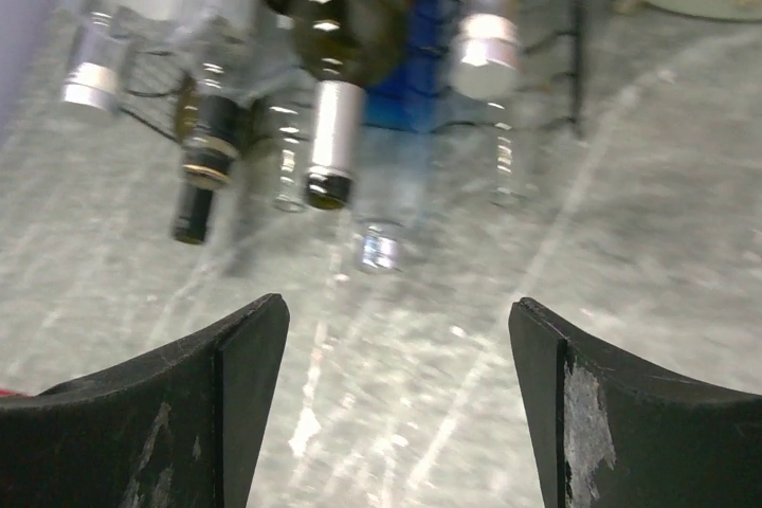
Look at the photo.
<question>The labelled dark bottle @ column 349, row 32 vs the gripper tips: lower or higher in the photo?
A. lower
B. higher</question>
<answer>B.</answer>
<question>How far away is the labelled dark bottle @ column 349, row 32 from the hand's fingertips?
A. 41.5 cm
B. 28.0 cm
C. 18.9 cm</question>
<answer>C.</answer>
